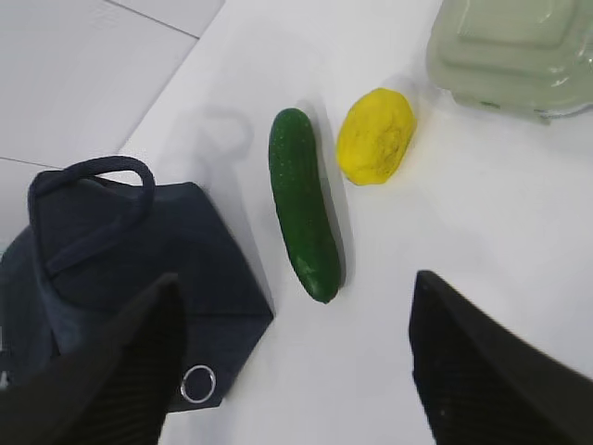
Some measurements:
Vertically in the frame, which direction is the bag located at (121, 251) from the lemon: down or up?
=> down
Is the lemon too wide for the fingers, given they open to 2 centimeters?
=> Yep.
right or left: where does the lemon have to go to get to the bag located at (121, 251)?
=> left
Is the bag located at (121, 251) to the right of the cucumber or to the left of it, in the image?
=> left
